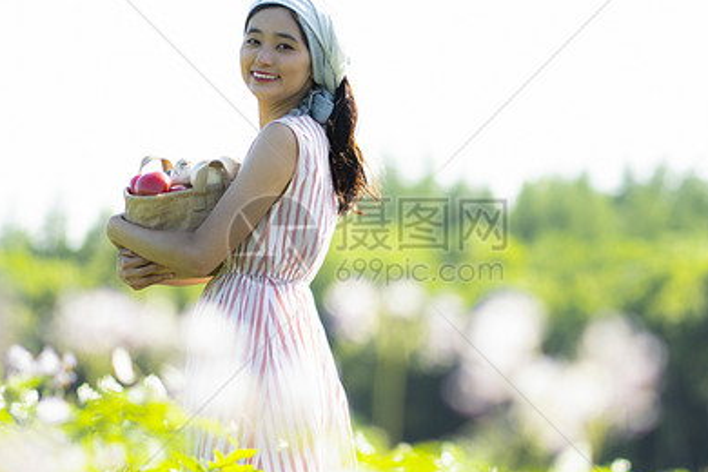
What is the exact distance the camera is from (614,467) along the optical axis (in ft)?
13.5

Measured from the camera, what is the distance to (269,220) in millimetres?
3162

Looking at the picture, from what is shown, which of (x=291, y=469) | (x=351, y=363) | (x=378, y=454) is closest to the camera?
(x=291, y=469)

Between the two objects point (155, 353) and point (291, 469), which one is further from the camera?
point (155, 353)

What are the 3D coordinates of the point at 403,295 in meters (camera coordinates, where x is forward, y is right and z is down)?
(4.11, 0.18, 0.22)

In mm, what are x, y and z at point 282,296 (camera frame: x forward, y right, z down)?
(3160, -202, 172)

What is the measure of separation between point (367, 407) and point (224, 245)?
5365 centimetres

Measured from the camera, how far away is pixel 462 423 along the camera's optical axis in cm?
4481

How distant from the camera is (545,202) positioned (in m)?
73.3

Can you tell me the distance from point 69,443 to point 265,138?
1.29m

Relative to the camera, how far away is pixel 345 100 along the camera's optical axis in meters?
3.51

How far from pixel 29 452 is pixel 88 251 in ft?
188

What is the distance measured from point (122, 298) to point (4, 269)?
156ft

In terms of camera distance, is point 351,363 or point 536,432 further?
point 351,363

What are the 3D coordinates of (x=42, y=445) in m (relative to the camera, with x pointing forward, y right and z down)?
(1.73, -0.48, 0.32)

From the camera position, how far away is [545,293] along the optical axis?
52933 mm

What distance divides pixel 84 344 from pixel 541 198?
70.8m

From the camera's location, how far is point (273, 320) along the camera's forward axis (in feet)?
10.2

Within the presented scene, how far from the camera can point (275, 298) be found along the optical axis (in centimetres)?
314

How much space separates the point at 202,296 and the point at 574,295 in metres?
49.8

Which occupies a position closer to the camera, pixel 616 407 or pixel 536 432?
pixel 536 432

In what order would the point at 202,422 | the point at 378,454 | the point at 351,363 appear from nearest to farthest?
the point at 202,422 < the point at 378,454 < the point at 351,363

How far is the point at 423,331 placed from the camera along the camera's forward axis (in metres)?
4.91
